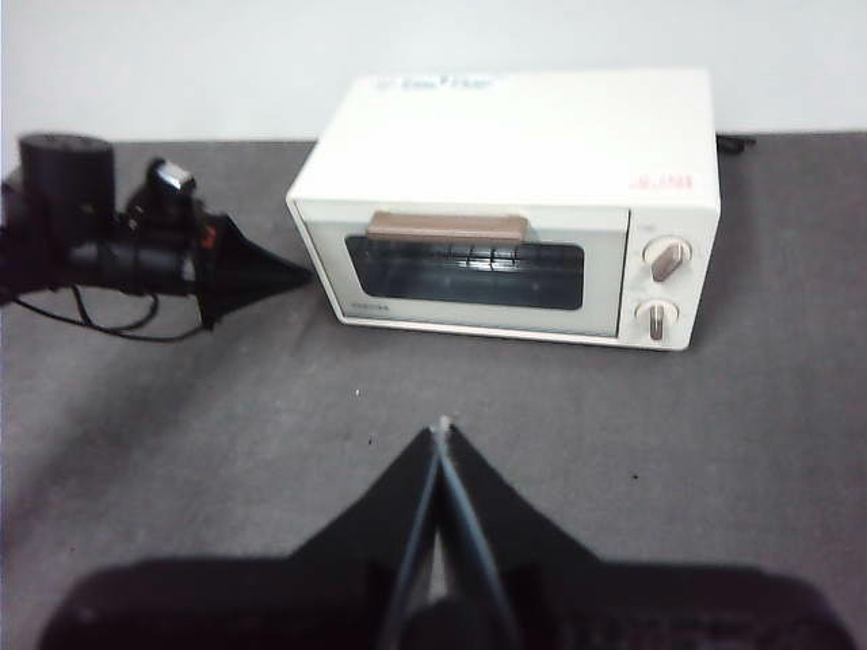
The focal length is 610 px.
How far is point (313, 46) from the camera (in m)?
0.853
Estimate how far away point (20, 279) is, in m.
0.449
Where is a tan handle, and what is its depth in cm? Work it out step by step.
Location: (440, 229)
Edge pixels: (369, 225), (526, 230)
Span in pixels = sqrt((526 - 369)^2 + (230 - 225)^2) = 157 px
Real span ≈ 13.1 cm
Distance = focal length * real span / span in pixels = 610 * 13.1 / 157 = 50.9 cm
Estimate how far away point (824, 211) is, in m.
0.709
